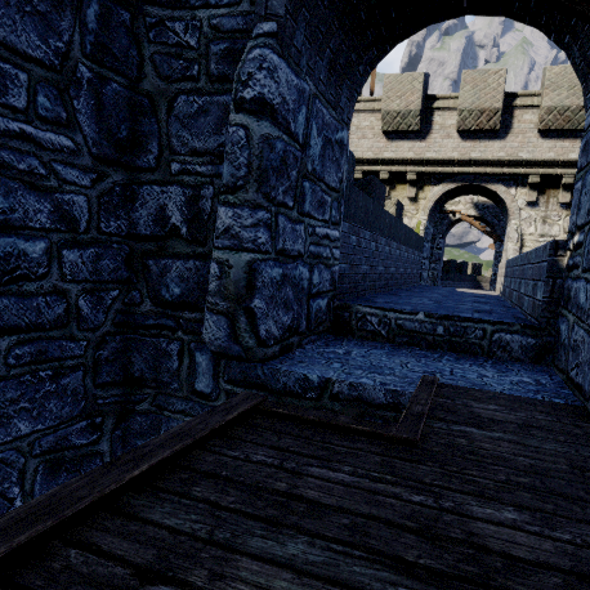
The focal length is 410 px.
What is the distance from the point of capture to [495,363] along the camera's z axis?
4515 mm

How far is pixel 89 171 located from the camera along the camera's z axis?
402 centimetres

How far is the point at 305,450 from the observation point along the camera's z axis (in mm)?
2169

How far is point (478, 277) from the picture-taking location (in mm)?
30337

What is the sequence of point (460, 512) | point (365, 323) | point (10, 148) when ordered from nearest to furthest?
point (460, 512) < point (10, 148) < point (365, 323)

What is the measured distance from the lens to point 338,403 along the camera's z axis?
12.0 feet

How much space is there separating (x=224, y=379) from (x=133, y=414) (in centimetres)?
115

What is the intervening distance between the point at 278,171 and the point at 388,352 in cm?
240

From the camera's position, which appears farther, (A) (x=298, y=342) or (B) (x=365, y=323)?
(B) (x=365, y=323)

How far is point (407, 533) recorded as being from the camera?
4.93 ft

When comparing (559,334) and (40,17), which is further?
(559,334)

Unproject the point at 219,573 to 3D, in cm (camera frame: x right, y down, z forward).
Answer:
(-23, 88, 130)

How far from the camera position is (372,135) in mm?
14744

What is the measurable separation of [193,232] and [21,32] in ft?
6.18

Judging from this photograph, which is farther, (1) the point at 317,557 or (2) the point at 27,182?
(2) the point at 27,182

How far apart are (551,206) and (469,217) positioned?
29.5 ft

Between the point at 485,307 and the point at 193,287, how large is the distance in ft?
16.4

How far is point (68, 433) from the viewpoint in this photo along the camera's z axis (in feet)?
13.4

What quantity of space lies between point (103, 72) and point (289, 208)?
6.69 ft

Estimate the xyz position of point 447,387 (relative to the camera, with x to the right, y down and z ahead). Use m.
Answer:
(1.35, 0.81, 3.47)

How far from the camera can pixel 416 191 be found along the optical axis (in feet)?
48.0

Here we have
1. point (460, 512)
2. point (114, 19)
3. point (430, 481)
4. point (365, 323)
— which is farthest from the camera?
point (365, 323)

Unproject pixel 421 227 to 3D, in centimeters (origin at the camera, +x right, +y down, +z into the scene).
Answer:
(460, -242, 1444)
